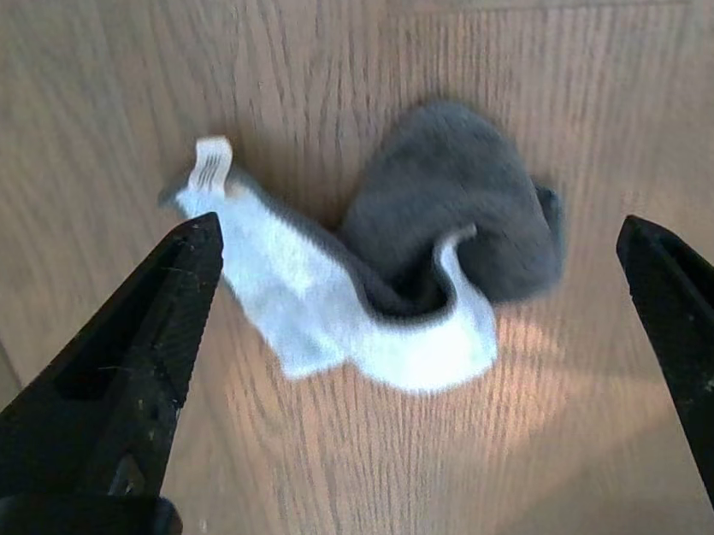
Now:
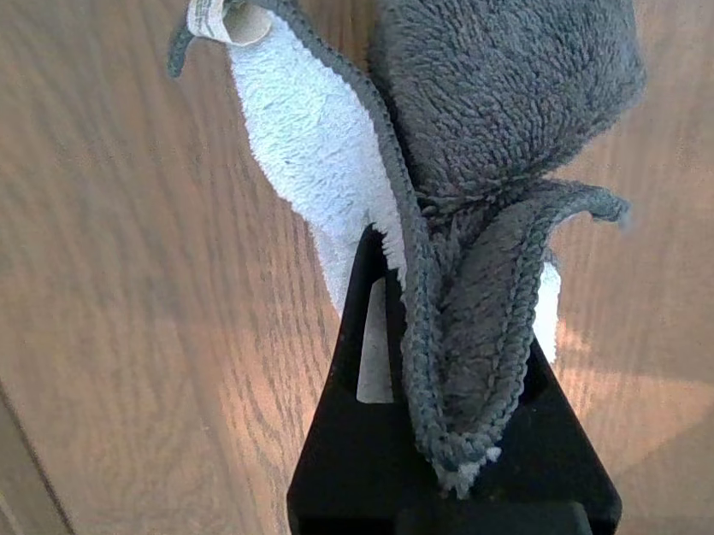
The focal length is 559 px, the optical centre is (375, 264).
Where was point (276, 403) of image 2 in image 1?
[278, 401]
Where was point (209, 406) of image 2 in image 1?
[216, 403]
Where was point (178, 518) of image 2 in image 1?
[186, 504]
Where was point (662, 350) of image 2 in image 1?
[629, 353]
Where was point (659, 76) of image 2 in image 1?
[626, 115]
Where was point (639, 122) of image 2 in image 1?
[608, 155]
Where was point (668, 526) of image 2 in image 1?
[635, 507]
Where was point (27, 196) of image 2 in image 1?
[49, 217]
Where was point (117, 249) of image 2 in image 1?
[132, 264]
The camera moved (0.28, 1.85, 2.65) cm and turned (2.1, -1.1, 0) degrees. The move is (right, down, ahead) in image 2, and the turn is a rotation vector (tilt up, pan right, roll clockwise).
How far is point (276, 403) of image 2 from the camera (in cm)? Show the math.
Match in image 1: (278, 401)
Lens distortion: small
Without the rotation = (278, 401) rotated by (-2.1, 1.1, 0) degrees = (288, 422)
Shift in y = 422 - 403 = 19 px
Pixels from centre = 422 - 264 = 158 px
Depth = (focal length · move down - pixels from centre · move ahead) / shift = (559 · 1.85 - 158 · 2.65) / 19 = (1034.15 - 418.7) / 19 = 615.45 / 19 = 32.4 cm
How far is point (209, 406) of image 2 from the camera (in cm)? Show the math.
Match in image 1: (216, 403)
Lens distortion: small
Without the rotation = (216, 403) rotated by (-2.1, 1.1, 0) degrees = (226, 424)
Shift in y = 424 - 406 = 18 px
Pixels from centre = 424 - 264 = 160 px
Depth = (focal length · move down - pixels from centre · move ahead) / shift = (559 · 1.85 - 160 · 2.65) / 18 = (1034.15 - 424) / 18 = 610.15 / 18 = 33.9 cm
